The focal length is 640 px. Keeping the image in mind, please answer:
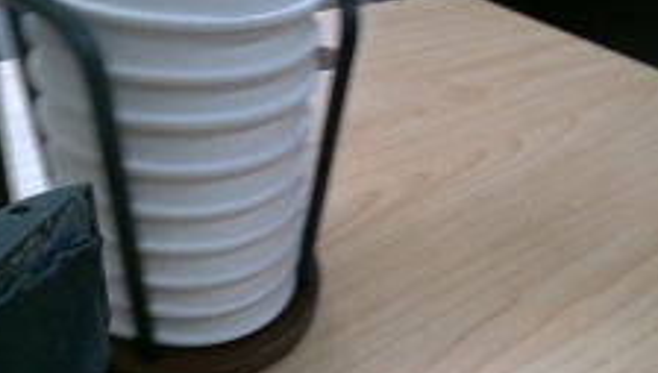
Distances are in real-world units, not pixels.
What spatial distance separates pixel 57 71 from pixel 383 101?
0.935ft

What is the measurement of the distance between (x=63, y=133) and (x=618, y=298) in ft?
0.775

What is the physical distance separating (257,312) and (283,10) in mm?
106

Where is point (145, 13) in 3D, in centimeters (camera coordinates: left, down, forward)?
(4.4, -4.2, 15.6)

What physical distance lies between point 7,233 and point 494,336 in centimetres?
21.3

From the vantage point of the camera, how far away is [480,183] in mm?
352

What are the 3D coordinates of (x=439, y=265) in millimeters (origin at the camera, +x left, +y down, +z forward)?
(-50, 36, 289)

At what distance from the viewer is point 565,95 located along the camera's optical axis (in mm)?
464

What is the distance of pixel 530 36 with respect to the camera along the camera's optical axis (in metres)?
0.569

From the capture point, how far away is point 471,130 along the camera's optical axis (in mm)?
406

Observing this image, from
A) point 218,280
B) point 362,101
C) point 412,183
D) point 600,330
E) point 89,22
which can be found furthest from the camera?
point 362,101

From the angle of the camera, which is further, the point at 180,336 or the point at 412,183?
the point at 412,183

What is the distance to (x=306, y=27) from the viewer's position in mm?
187

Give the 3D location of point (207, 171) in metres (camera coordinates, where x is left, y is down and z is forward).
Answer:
(0.034, -0.004, 0.182)

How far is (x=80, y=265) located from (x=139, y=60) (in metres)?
0.090

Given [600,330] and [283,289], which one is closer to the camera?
[283,289]

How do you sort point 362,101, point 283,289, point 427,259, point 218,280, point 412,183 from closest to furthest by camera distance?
point 218,280 < point 283,289 < point 427,259 < point 412,183 < point 362,101

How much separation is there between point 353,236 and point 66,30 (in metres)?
0.176

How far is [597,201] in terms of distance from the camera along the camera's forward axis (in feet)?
1.139

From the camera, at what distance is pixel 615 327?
0.865ft

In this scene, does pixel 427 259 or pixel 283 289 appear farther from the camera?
pixel 427 259

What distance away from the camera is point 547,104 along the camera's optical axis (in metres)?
0.448

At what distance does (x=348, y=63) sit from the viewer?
204mm
